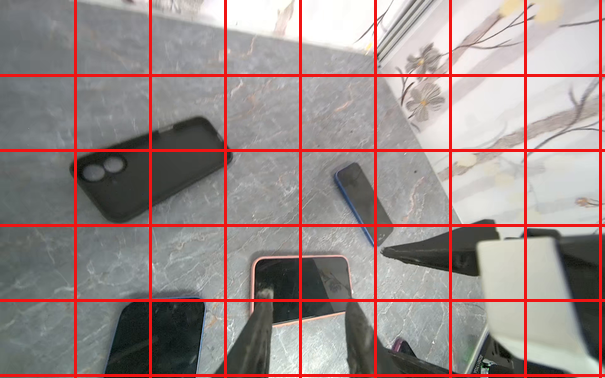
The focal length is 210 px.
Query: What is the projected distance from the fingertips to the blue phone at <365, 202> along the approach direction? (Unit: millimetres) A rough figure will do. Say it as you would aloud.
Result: Two hundred seventy-eight millimetres.
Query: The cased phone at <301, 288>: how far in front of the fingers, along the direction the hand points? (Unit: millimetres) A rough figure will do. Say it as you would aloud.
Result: One hundred thirty-one millimetres.
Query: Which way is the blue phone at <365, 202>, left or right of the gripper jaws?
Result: Right.
